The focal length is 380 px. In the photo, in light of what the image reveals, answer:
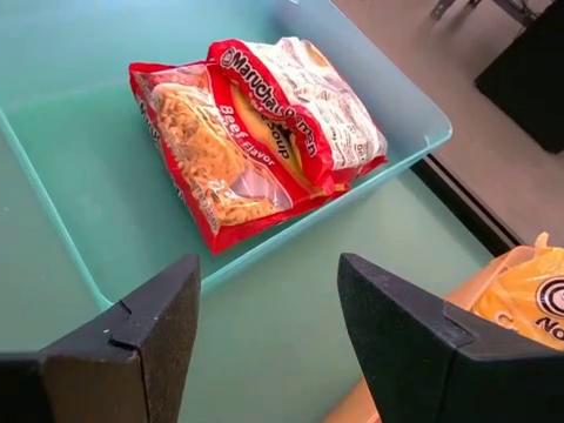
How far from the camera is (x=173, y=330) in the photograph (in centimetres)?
7.4

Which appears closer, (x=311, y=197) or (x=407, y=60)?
(x=311, y=197)

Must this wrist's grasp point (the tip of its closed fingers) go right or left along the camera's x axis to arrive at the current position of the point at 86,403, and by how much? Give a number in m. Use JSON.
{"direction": "left", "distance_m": 0.020}

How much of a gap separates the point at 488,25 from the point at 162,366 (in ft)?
11.474

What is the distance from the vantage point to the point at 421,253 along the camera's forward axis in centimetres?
29.8

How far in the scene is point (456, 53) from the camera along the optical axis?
8.227ft

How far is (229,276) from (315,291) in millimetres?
56

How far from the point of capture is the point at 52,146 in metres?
0.228

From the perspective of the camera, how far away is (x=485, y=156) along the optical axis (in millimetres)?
2002

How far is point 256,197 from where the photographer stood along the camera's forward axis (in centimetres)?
22.3

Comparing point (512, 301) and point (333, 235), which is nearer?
point (512, 301)

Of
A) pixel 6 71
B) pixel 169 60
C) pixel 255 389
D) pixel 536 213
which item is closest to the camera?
pixel 255 389

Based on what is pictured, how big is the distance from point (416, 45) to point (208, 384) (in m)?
2.569

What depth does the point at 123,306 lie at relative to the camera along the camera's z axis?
7.1 cm

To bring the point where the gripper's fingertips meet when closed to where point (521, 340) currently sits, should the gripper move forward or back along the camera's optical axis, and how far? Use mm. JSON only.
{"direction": "back", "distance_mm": 42}

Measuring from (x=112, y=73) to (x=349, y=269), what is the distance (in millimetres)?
256

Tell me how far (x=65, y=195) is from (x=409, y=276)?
234 mm

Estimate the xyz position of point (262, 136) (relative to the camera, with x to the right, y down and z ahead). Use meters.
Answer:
(-0.013, -0.048, 0.249)

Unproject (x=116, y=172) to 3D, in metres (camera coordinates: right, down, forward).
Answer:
(-0.105, -0.025, 0.236)

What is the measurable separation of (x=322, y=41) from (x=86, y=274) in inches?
10.36

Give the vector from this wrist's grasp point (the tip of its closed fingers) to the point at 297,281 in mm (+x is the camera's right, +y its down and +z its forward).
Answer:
(10, 25, 136)

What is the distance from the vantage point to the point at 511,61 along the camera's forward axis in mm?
2227

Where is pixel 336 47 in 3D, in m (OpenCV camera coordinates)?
(0.044, -0.136, 0.325)

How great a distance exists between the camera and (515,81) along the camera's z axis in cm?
224.1

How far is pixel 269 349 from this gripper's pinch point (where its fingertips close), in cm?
12.2

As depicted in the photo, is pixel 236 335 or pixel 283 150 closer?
pixel 236 335

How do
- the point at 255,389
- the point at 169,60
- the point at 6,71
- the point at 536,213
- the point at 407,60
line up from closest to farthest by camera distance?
the point at 255,389, the point at 6,71, the point at 169,60, the point at 536,213, the point at 407,60
